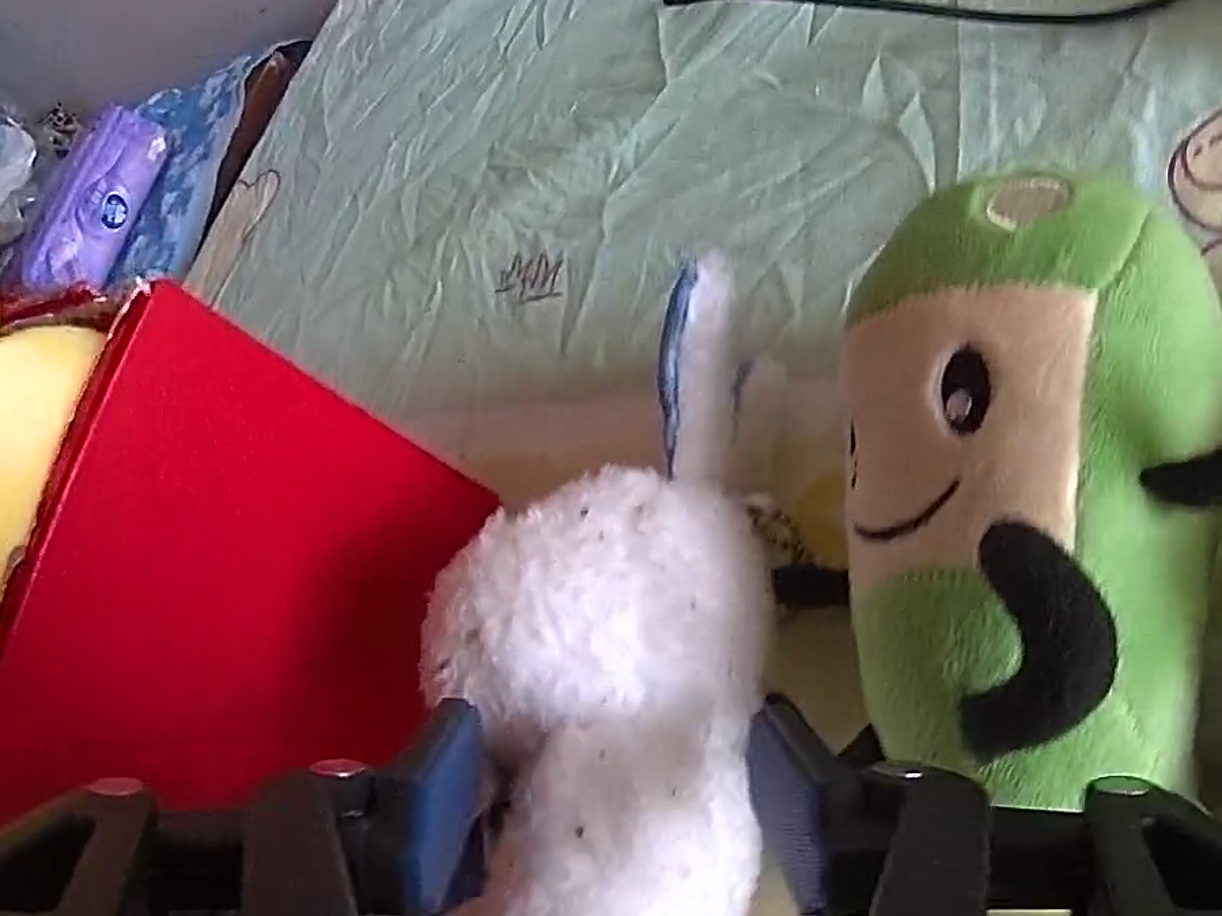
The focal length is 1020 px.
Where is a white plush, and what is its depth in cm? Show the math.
Pixel: (600, 620)
Opposite edges: (427, 625), (762, 676)
Size in pixels = sqrt((762 - 427)**2 + (676 - 625)**2) = 339 px
Actual size ~ 5.4 cm
Depth = focal length * actual size / size in pixels = 1020 * 5.4 / 339 = 16.2 cm
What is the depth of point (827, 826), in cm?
9.0
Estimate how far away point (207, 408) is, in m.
0.22
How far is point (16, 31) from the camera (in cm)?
83.5
